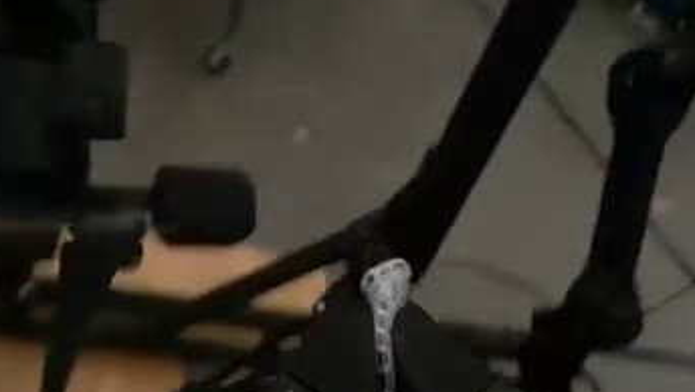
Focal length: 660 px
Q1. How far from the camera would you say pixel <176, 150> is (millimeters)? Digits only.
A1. 2122

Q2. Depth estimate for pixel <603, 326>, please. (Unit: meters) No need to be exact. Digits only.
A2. 0.69

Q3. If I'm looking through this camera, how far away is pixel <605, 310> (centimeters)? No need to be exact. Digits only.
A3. 68

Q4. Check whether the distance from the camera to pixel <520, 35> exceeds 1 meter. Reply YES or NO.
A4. NO

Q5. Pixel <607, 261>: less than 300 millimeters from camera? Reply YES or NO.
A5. NO

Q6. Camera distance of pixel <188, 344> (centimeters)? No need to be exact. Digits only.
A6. 66

